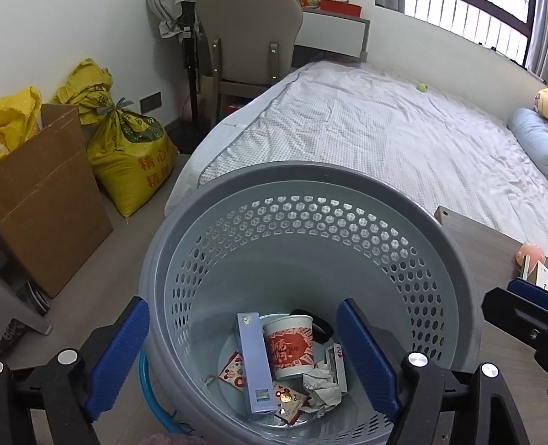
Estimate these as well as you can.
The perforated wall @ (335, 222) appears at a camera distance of 0.313 m.
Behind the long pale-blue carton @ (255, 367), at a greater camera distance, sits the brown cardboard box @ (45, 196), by 0.301 m.
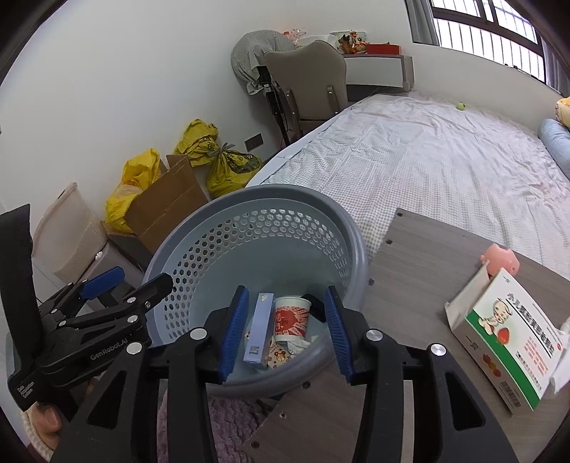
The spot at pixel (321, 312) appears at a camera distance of 0.398 m.
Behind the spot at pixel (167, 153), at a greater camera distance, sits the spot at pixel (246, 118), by 0.324 m.
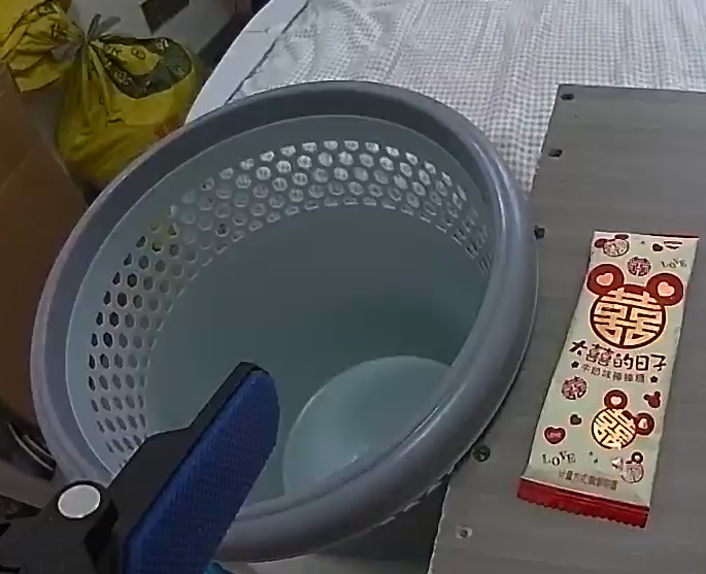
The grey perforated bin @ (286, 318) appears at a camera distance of 0.472 m.
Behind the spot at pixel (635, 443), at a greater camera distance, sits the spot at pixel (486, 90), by 0.302 m.
